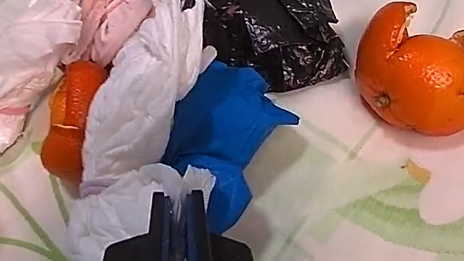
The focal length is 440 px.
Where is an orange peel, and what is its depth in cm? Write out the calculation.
Position in the image: (71, 121)
Endpoints: (56, 176), (85, 60)
Size in the image = √((85 − 56)² + (176 − 60)²) = 120 px
Actual size ≈ 5.8 cm
Depth = focal length × actual size ÷ size in the image = 440 × 5.8 ÷ 120 = 21.3 cm
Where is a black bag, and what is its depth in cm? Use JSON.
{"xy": [267, 13], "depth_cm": 19.6}
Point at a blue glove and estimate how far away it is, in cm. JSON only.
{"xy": [224, 128], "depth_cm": 16.9}
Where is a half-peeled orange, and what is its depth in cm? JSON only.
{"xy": [427, 81], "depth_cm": 15.0}
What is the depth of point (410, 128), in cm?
16.3
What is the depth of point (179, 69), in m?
0.164
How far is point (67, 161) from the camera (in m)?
0.193
